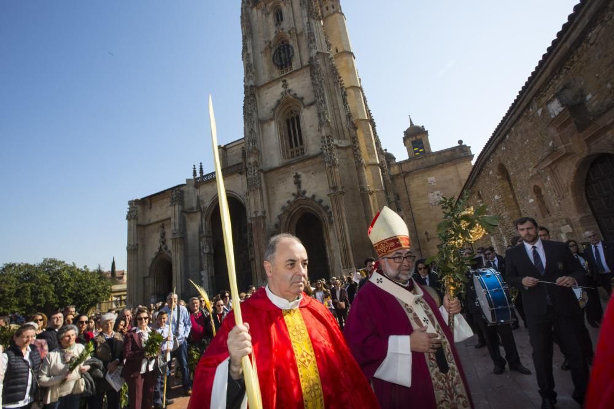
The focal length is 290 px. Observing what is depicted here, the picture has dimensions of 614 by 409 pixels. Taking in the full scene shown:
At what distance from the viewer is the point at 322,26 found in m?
18.2

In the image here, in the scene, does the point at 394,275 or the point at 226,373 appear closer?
the point at 226,373

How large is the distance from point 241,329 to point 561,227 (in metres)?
8.54

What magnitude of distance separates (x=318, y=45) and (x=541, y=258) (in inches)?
696

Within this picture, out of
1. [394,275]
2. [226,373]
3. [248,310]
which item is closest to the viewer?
[226,373]

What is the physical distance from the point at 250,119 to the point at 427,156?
13.6 meters

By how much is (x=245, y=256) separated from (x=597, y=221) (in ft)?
54.4

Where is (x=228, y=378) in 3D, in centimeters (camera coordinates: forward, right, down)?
(140, -38, 84)

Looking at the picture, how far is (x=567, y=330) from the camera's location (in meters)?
3.01

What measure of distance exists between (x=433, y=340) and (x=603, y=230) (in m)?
6.93

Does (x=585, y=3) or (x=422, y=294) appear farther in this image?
(x=585, y=3)

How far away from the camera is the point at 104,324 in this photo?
4.62m

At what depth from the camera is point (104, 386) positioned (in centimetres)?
412

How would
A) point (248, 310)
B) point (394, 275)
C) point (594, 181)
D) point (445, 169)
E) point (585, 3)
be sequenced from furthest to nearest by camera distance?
point (445, 169), point (594, 181), point (585, 3), point (394, 275), point (248, 310)

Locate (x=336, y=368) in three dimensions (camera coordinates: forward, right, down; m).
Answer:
(1.82, 0.18, 1.03)

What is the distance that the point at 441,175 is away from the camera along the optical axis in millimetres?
21375

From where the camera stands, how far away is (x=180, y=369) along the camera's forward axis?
273 inches

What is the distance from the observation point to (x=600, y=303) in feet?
19.7

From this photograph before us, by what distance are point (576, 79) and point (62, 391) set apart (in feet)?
32.0

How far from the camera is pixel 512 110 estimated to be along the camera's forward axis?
7.74 m

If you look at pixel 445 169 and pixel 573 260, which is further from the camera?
pixel 445 169

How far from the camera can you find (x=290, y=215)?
16.0 meters

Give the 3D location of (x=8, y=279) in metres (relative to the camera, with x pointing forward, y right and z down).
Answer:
(26.61, -27.56, 6.97)
